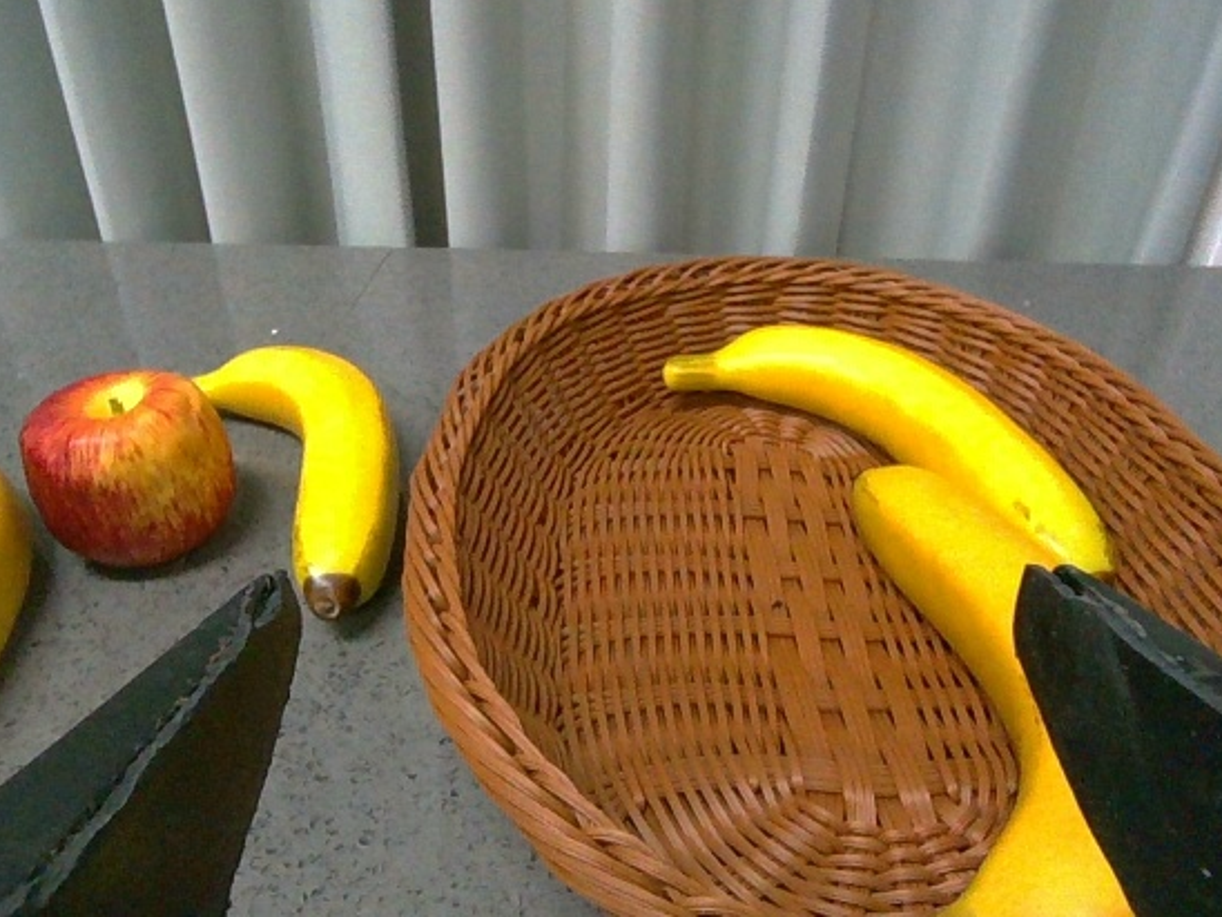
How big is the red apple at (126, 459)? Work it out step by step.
Real size ~ 7.5 cm
Edges: (106, 375), (153, 564)
Apparent size = sqrt((153 - 106)**2 + (564 - 375)**2) = 195 px
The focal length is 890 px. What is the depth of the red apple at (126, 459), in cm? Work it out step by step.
Distance = focal length * real size / apparent size = 890 * 7.5 / 195 = 34.2 cm
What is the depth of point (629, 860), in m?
0.170
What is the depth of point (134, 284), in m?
0.579
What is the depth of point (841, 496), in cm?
35.9
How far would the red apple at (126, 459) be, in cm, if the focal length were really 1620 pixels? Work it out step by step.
Distance = focal length * real size / apparent size = 1620 * 7.5 / 195 = 62.3 cm
